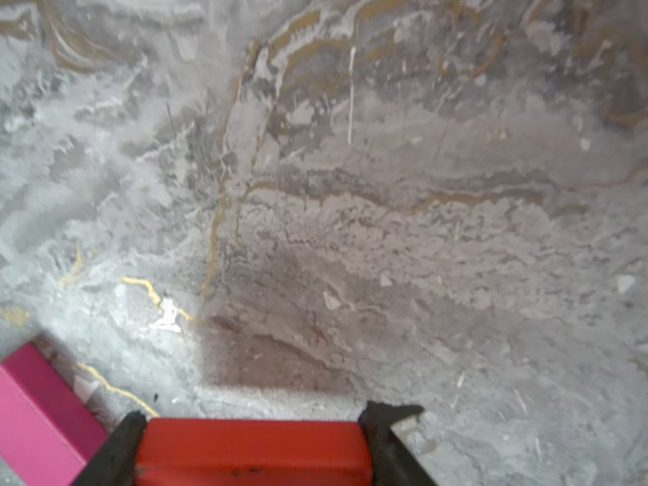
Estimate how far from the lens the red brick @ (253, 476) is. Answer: The depth is 0.078 meters.
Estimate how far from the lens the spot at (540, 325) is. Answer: The depth is 0.134 meters.
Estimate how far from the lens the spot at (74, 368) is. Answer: The depth is 0.113 meters.
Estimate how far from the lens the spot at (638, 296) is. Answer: The depth is 0.135 meters.
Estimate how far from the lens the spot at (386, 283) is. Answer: The depth is 0.123 meters.
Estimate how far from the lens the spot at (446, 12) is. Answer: The depth is 0.106 meters.
